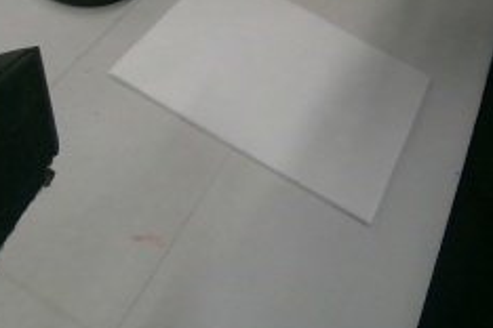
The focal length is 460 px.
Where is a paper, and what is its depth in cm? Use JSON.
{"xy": [308, 99], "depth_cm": 24.6}
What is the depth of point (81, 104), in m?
0.221
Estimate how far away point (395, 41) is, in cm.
28.1
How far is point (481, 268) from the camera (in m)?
0.225
